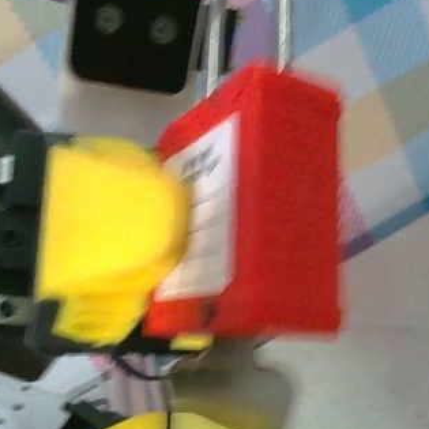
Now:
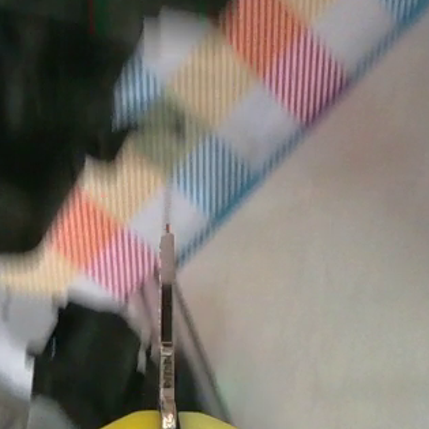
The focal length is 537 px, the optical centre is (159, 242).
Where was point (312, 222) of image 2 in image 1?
[315, 376]
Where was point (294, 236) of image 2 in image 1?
[295, 383]
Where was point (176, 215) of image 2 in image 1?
hidden
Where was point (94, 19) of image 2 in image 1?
moved
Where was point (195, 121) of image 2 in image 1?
hidden
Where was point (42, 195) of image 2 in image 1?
moved
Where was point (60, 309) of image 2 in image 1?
[76, 412]
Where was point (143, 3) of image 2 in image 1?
moved
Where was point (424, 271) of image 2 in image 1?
out of view
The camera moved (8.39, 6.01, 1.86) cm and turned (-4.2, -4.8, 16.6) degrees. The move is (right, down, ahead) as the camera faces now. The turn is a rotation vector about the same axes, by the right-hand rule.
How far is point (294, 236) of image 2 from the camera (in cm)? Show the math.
In image 1: (295, 383)
Lens distortion: small
With the camera's turn undone = (295, 383) rotated by (4.2, 4.8, -16.6) degrees = (371, 294)
Disparity in x = 371 - 294 = 77 px
Pixels from centre = 371 - 159 = 212 px
Depth = (focal length * move right - pixels from centre * move ahead) / disparity = (537 * 8.39 - 212 * 1.86) / 77 = (4505.43 - 394.32) / 77 = 4111.11 / 77 = 53.4 cm
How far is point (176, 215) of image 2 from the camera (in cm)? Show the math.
In image 1: hidden, so can't triangulate
Estimated depth ~ 73.6 cm
